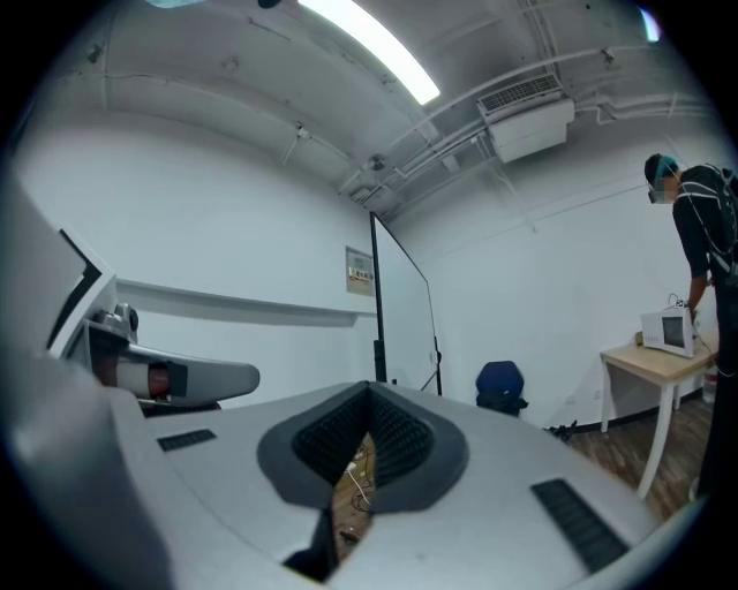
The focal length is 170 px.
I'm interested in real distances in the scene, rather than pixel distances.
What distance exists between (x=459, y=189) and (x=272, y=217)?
2.37 meters

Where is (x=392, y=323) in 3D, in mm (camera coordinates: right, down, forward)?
(91, 122, 720)

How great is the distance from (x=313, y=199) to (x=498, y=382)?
270.9 cm

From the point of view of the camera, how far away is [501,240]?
5.512 feet

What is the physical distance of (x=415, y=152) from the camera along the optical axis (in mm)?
1802

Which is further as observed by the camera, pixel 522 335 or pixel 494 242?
pixel 494 242

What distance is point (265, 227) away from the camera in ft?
4.26

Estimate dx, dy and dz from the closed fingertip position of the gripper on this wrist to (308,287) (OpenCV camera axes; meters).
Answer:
(-0.550, -0.113, 1.390)

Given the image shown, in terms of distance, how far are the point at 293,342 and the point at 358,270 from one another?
1115 mm

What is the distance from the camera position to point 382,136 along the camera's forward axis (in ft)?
5.17

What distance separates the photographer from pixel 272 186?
1.41 metres

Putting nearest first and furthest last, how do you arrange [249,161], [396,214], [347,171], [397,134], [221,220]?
1. [221,220]
2. [249,161]
3. [397,134]
4. [347,171]
5. [396,214]

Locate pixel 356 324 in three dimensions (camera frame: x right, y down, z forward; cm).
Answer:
(-16.0, 34.3, 195.0)

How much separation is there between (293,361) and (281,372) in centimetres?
13.6

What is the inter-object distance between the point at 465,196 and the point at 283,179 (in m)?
2.26

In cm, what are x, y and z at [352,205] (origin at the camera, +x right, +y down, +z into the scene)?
(-26.3, -124.3, 227.5)

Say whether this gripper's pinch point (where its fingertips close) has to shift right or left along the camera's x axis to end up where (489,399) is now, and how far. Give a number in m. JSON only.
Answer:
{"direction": "right", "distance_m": 1.066}

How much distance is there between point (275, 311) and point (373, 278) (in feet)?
4.20

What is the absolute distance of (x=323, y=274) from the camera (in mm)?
1655

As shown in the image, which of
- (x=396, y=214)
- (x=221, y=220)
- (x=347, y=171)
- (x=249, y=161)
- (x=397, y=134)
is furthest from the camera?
(x=396, y=214)

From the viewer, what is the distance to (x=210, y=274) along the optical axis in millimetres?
923

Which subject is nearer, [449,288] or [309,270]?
[309,270]

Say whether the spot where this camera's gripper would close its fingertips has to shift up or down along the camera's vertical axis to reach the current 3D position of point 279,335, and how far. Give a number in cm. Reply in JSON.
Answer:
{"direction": "down", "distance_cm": 28.9}

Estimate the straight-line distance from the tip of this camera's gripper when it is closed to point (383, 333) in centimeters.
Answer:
52.6

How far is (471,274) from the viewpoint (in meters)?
1.89

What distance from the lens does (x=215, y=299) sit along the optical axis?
3.283 feet

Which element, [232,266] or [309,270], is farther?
[309,270]
